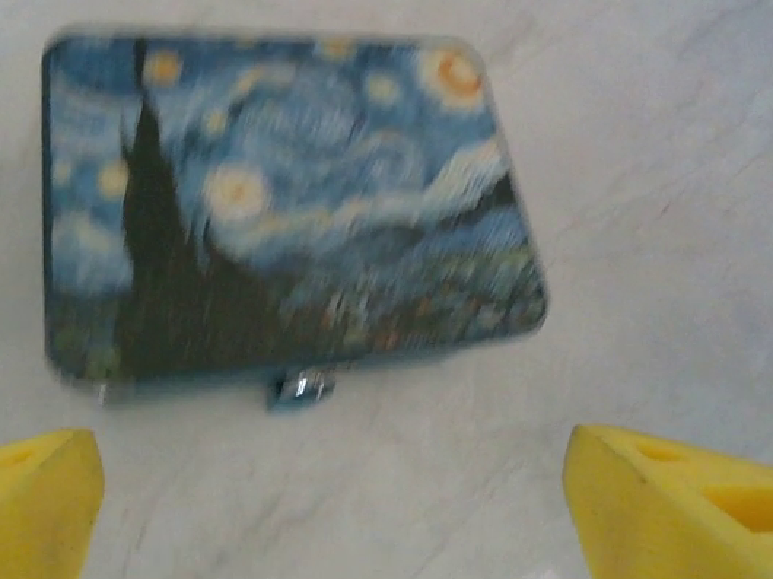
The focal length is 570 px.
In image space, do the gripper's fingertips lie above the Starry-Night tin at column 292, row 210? no
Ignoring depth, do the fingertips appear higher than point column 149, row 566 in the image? yes
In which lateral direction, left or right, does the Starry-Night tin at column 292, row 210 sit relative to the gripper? left
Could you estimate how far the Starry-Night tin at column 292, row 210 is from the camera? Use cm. 20.0 cm
